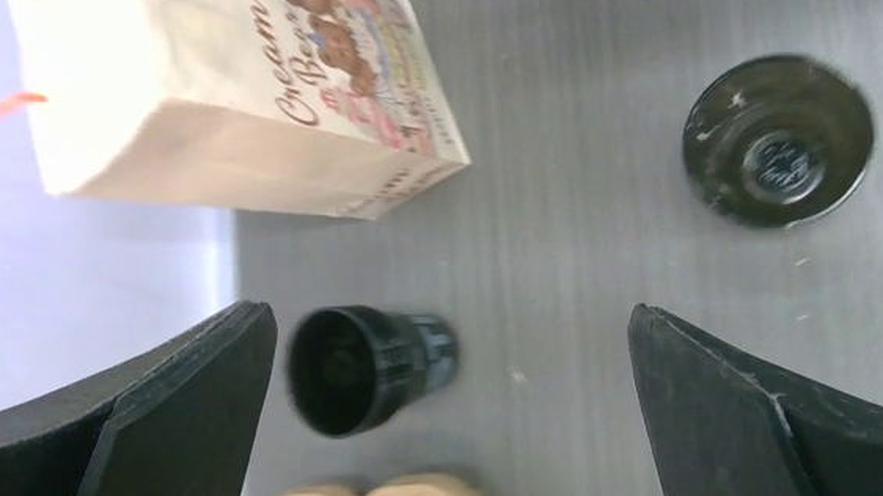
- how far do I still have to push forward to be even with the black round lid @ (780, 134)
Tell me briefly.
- Close to 220 millimetres.
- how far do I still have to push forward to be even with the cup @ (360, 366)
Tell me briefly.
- Close to 152 millimetres.
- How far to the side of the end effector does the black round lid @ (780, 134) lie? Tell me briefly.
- Something like 206 millimetres right.
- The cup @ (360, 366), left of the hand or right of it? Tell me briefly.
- The answer is left.
